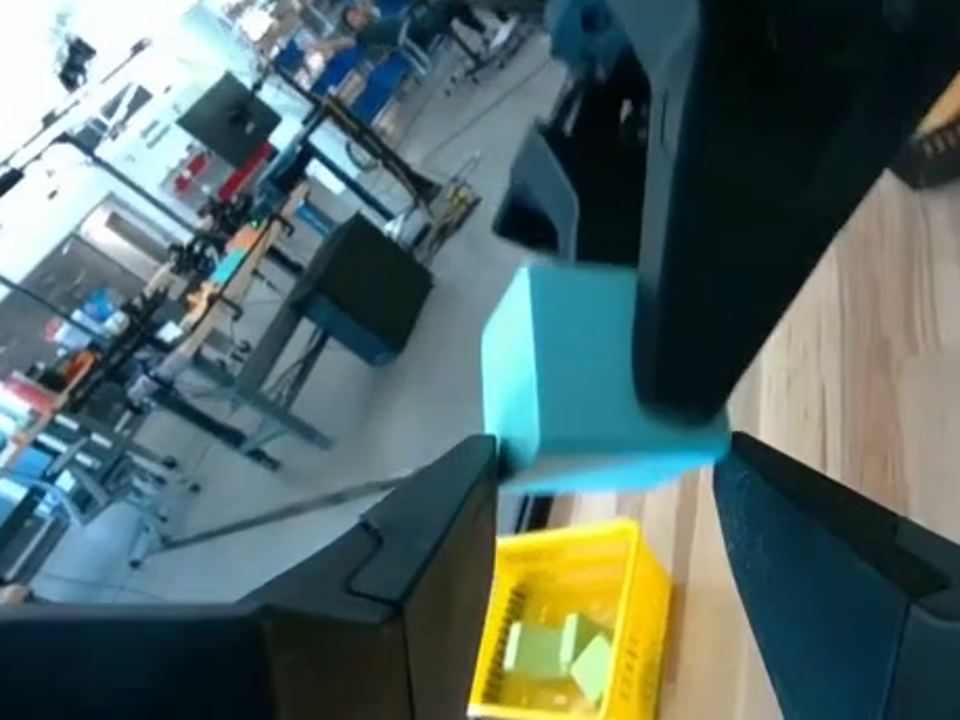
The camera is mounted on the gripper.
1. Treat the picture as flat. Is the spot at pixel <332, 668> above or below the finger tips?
Below.
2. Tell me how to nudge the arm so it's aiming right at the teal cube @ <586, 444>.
Left by 0.5 centimeters, then up by 1.1 centimeters.
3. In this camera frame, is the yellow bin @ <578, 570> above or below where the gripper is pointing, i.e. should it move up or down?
Down.
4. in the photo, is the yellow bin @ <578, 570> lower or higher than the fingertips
Lower.
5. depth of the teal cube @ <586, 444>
About 9.3 centimeters.
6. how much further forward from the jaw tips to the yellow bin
About 29.4 centimeters.
